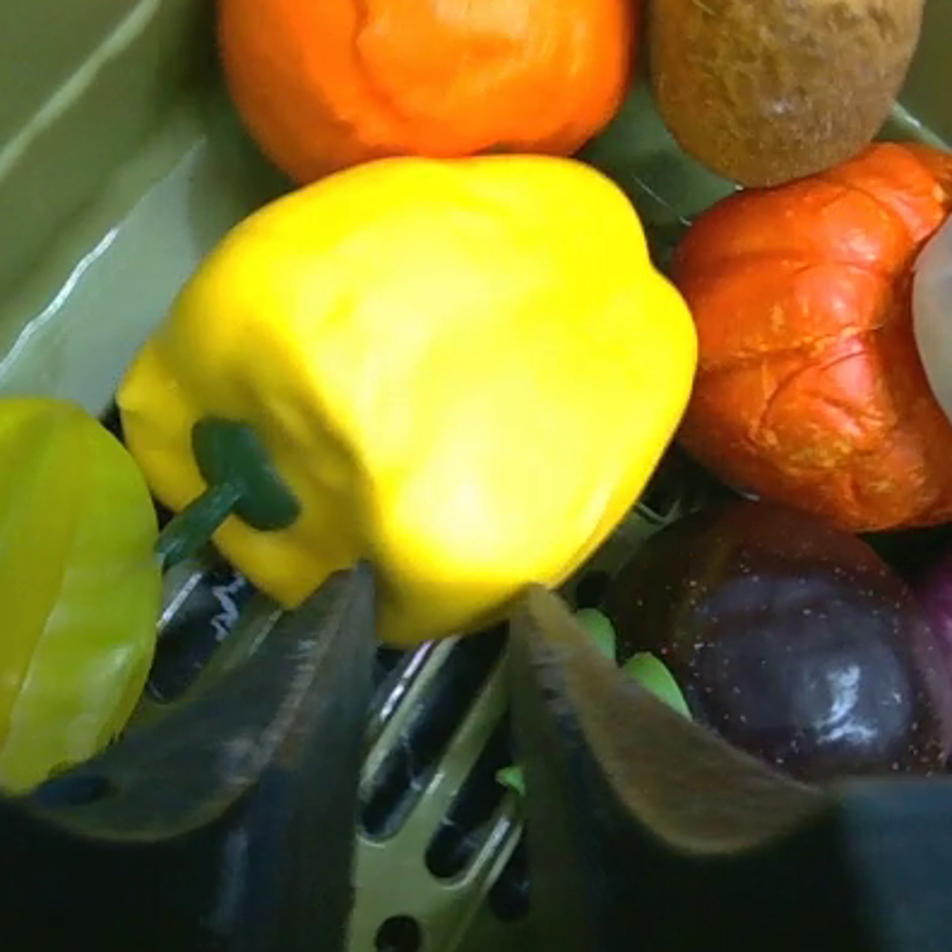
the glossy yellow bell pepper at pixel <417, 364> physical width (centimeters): 8.2
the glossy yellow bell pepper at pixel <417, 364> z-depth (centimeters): 13.6
